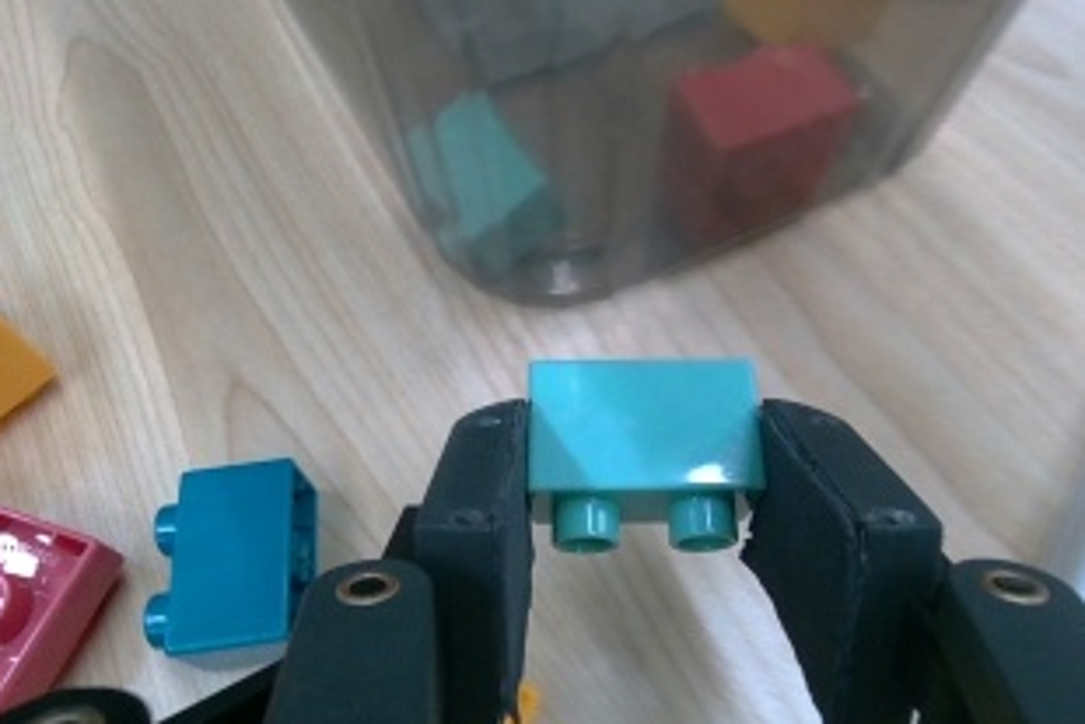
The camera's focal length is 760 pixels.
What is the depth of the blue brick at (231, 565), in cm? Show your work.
True size: about 3.1 cm
Edge pixels: (231, 466), (231, 652)
Apparent size = 652 - 466 = 186 px
Depth = focal length * true size / apparent size = 760 * 3.1 / 186 = 12.7 cm
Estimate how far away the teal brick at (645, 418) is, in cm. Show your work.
True size: about 2.1 cm
Edge pixels: (645, 361), (645, 519)
Apparent size = 519 - 361 = 158 px
Depth = focal length * true size / apparent size = 760 * 2.1 / 158 = 10.1 cm
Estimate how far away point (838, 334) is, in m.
0.163
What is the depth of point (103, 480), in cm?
14.6
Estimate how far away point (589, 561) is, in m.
0.139
